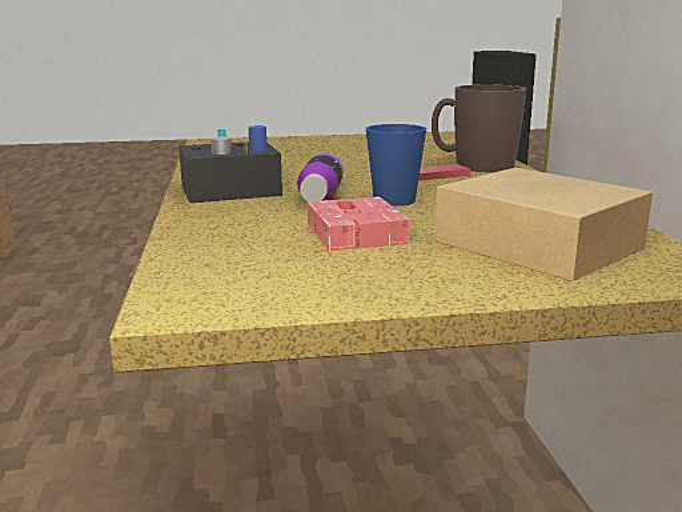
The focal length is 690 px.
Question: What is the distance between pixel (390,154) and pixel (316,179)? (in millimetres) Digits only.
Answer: 87

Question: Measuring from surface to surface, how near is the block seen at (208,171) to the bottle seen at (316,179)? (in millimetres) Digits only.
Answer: 24

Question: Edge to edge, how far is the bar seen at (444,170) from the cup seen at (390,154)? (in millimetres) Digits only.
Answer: 77

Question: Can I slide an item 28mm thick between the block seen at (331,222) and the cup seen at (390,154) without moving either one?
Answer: yes

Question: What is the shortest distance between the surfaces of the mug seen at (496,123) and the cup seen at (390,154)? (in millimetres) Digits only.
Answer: 161

